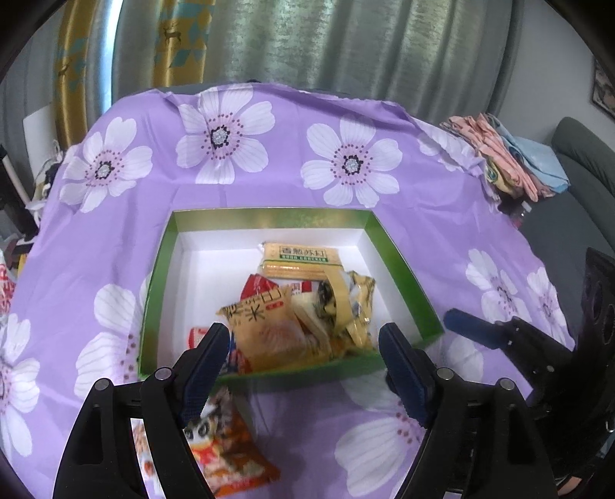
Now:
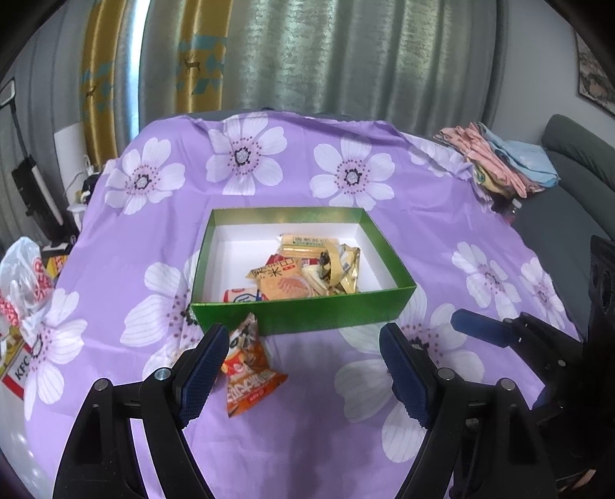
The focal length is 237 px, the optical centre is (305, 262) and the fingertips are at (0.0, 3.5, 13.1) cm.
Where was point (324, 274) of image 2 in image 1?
[324, 314]
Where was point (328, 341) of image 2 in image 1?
[327, 398]
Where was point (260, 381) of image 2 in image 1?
[243, 476]
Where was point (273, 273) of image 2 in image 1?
[252, 315]
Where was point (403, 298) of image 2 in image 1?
[425, 345]
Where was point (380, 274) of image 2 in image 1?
[392, 301]
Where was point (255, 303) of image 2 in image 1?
[230, 377]
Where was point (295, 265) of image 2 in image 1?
[282, 300]
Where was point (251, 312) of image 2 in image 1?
[224, 385]
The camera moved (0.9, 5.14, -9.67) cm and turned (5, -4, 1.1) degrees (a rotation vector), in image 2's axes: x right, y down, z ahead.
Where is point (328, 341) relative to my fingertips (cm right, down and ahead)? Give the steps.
Same point in image 1: (327, 398)
Lens distortion: too large to triangulate
Depth by eye ~ 28.6 cm
Right of the camera ~ 2.9 cm
Down from the camera ~ 10.0 cm
From the fingertips = (right, down, depth) - fingertips = (2.9, 10.0, 28.6) - (0.0, 3.5, 13.1) = (2.9, 6.5, 15.5) cm
Between the fingers? no
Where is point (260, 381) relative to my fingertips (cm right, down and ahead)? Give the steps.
Same point in image 1: (243, 476)
Lens distortion: too large to triangulate
Depth by eye ~ 19.5 cm
Right of the camera ~ -4.1 cm
Down from the camera ~ 10.9 cm
From the fingertips = (right, down, depth) - fingertips = (-4.1, 10.9, 19.5) - (0.0, 3.5, 13.1) = (-4.1, 7.4, 6.4) cm
Between the fingers? no
